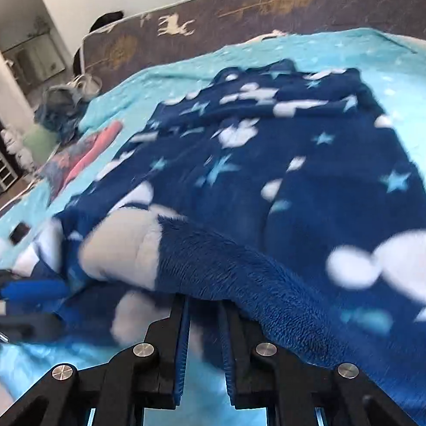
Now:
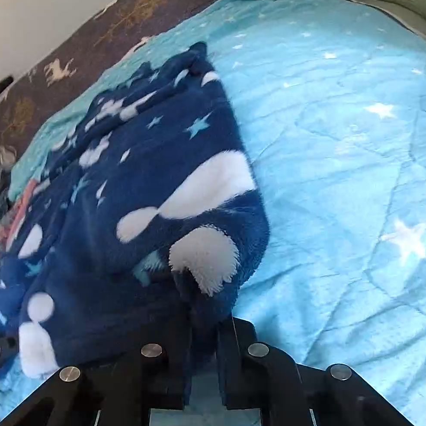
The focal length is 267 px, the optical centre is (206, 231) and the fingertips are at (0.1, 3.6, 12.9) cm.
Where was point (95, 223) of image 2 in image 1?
[266, 230]
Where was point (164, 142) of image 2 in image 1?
[351, 176]
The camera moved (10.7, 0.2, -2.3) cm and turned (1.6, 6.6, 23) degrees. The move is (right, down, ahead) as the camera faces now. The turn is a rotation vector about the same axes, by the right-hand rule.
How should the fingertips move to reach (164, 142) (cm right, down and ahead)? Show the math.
In image 1: (351, 176)
Lens distortion: too large to triangulate
Depth ≈ 22.1 cm
Right of the camera ≈ -3.7 cm
Down from the camera ≈ -7.7 cm
From the fingertips = (right, down, depth) - fingertips = (-3.7, -7.7, 22.1) - (0.1, 3.6, 12.9) = (-3.8, -11.3, 9.2) cm
Is that point where the fingertips would close? no
